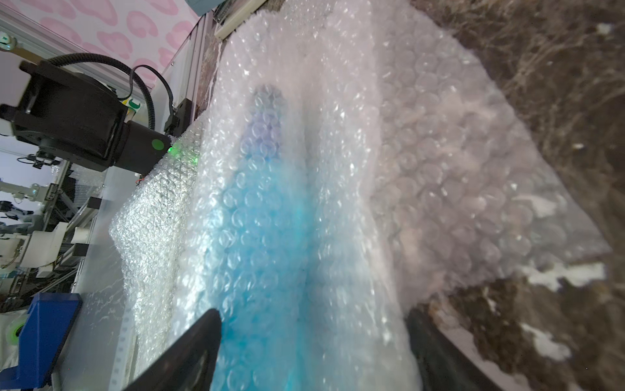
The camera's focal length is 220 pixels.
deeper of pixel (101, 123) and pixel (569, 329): Pixel (101, 123)
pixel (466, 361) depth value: 0.066 m
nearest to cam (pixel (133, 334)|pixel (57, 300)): Pixel (133, 334)
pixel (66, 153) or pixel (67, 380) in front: Pixel (66, 153)
